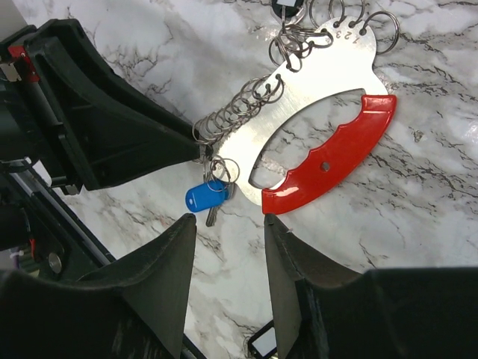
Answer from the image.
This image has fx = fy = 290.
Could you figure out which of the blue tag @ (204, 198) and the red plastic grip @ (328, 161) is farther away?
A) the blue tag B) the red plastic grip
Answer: A) the blue tag
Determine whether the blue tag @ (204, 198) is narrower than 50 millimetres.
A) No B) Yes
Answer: B) Yes
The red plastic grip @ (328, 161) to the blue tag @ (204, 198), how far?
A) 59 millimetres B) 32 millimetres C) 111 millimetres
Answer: C) 111 millimetres
